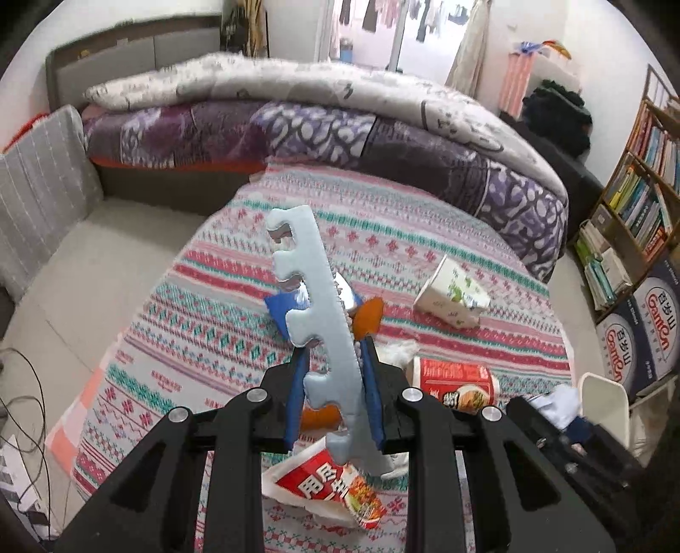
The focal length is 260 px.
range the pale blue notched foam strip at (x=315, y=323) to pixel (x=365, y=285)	223 millimetres
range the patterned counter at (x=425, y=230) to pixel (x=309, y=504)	389 millimetres
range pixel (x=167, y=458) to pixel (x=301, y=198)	406 millimetres
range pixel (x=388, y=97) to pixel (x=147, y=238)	815 millimetres
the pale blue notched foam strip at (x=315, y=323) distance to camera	105 millimetres
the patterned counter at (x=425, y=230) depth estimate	395 millimetres
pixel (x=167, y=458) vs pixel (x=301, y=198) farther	pixel (x=301, y=198)
